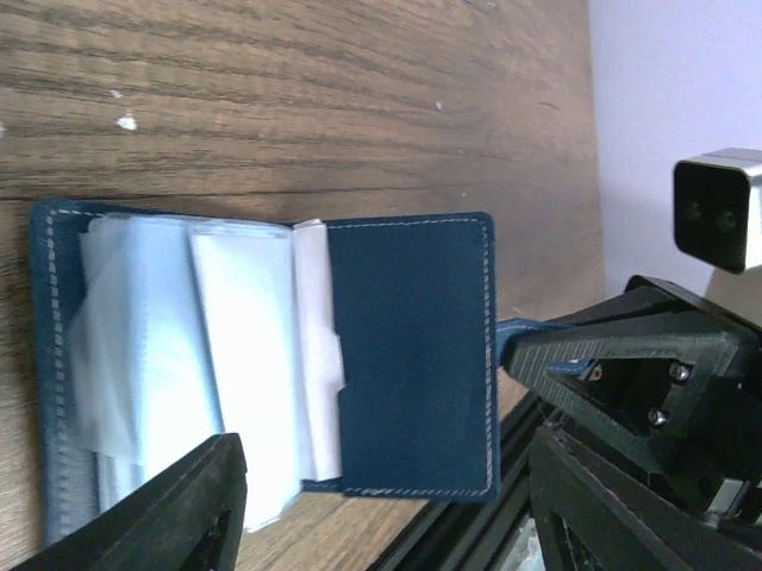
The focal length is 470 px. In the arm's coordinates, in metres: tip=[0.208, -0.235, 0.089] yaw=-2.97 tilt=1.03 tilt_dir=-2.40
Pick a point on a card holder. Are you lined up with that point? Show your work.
Card holder: at (413, 276)
Going straight down, the gripper lands at: (209, 419)
Offset right in the image ≈ 0.058 m
Offset up in the image ≈ 0.042 m
Image right, in the arm's axes = (cos(yaw), sin(yaw)) = (cos(-2.97), sin(-2.97)) = (-0.985, -0.171)
Image up, in the arm's axes = (-sin(yaw), cos(yaw)) = (0.171, -0.985)
Move = offset right · image right + offset up · image up = 0.058 · (-0.985, -0.171) + 0.042 · (0.171, -0.985) = (-0.050, -0.051) m
Goal = tip + move = (0.208, -0.235) + (-0.050, -0.051) = (0.158, -0.286) m
Length of the move = √((-0.050)² + (-0.051)²) = 0.071 m
Lined up (within 0.02 m)? 0.071 ≥ 0.02, so no
